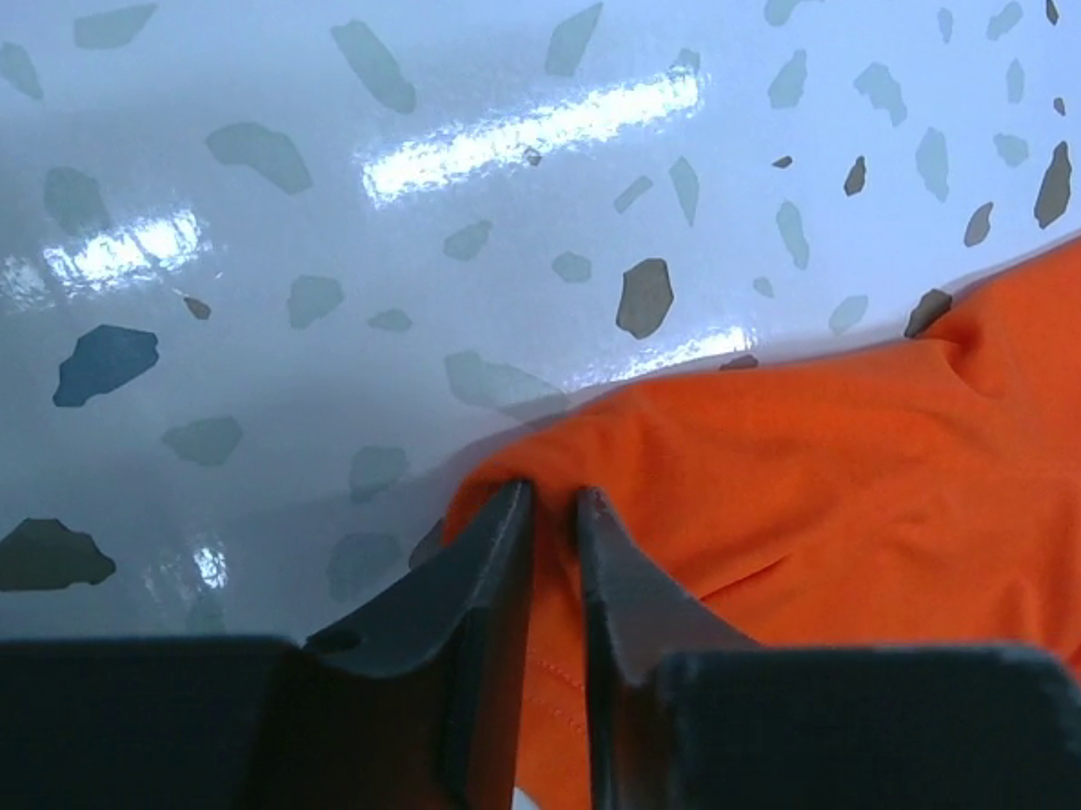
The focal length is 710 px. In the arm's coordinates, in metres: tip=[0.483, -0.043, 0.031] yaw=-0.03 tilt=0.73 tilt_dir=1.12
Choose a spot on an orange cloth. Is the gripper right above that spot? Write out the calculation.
Orange cloth: pixel (954, 484)
Spot straight below the gripper: (550, 492)
Error right in the picture: about 0.121 m
Error up in the picture: about -0.013 m
Picture right, in the arm's axes = (cos(yaw), sin(yaw)) = (cos(-0.03), sin(-0.03)) = (1.000, -0.030)
Picture up, in the arm's axes = (-sin(yaw), cos(yaw)) = (0.030, 1.000)
Move = error right * picture right + error up * picture up = 0.121 * (1.000, -0.030) + (-0.013) * (0.030, 1.000) = (0.121, -0.017) m
Goal = tip + move = (0.483, -0.043) + (0.121, -0.017) = (0.604, -0.060) m
Length of the move = sqrt(0.121^2 + (-0.017)^2) = 0.122 m
Lined up (within 0.02 m)? 0.122 >= 0.02, so no
